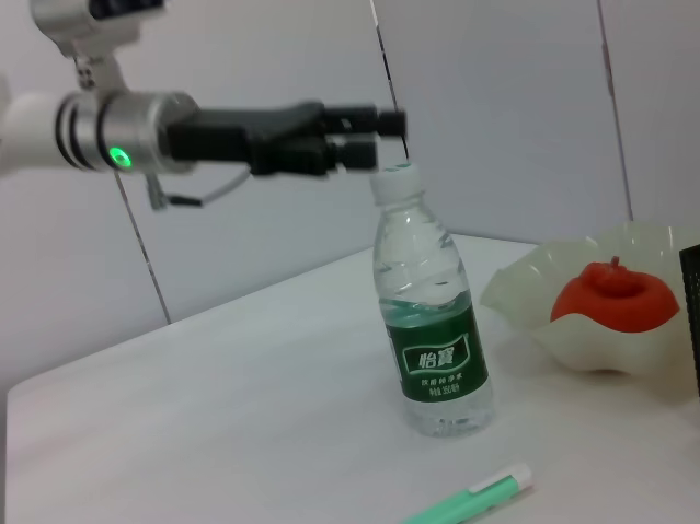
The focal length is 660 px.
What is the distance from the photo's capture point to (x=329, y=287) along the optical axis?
84.8 centimetres

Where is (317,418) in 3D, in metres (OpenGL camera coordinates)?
(-0.025, -0.120, -0.508)

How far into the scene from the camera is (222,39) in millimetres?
836

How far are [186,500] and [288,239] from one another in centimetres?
52.0

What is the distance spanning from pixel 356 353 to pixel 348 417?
120mm

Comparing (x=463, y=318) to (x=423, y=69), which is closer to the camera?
(x=463, y=318)

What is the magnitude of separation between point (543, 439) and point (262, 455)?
0.196 meters

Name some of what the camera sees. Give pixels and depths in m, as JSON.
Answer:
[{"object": "fruit plate", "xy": [515, 295], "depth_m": 0.530}, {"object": "bottle", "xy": [431, 317], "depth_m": 0.406}, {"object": "orange", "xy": [614, 295], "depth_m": 0.459}, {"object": "green stick", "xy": [470, 496], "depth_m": 0.355}]

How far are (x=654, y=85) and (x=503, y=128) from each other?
21.6 centimetres

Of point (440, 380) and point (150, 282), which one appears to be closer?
point (440, 380)

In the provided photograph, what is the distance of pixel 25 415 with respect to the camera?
682mm

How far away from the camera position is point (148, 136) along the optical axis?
434 millimetres

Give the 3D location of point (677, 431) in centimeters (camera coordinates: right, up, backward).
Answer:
(18.7, -9.7, -37.9)

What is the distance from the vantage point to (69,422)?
0.632 m

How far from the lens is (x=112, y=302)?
2.753ft

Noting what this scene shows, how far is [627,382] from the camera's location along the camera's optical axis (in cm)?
44.5

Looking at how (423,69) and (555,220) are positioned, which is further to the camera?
(423,69)

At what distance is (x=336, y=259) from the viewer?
97.0 cm
